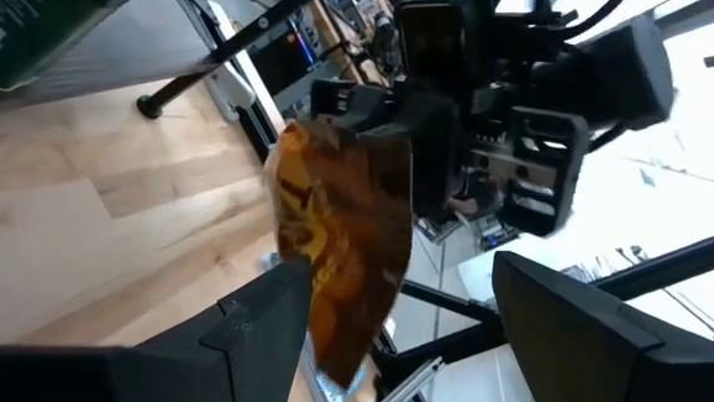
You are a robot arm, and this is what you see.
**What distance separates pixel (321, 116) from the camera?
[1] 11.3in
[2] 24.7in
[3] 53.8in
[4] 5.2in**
1

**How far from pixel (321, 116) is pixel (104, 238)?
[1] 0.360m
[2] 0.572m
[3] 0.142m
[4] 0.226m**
4

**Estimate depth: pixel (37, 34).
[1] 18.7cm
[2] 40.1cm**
1

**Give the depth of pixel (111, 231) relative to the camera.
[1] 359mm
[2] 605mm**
1

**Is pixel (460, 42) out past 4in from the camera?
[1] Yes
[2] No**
1

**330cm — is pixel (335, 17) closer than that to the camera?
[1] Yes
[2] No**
1

